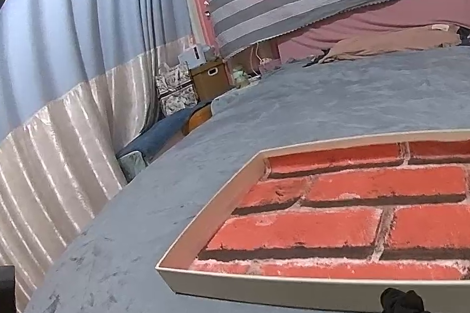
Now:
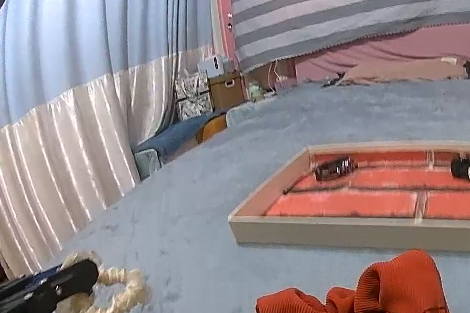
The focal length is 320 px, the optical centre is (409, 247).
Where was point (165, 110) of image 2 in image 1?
[149, 108]
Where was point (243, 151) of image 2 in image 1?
[208, 153]
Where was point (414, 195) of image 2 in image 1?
[377, 211]
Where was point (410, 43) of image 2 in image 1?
[397, 11]
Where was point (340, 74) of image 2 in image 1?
[325, 50]
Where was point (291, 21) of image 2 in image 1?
[269, 1]
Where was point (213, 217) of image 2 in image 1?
[160, 249]
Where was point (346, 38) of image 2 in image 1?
[328, 12]
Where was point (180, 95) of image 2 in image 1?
[162, 90]
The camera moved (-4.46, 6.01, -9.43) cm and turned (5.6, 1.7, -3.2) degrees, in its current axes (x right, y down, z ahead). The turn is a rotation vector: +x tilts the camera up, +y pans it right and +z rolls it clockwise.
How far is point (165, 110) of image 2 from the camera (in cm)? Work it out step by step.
Same point in image 1: (149, 108)
Lens distortion: too large to triangulate
Depth by eye ≈ 150.1 cm
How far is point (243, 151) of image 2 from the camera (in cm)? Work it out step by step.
Same point in image 1: (208, 153)
Lens distortion: too large to triangulate
Depth by eye ≈ 67.7 cm
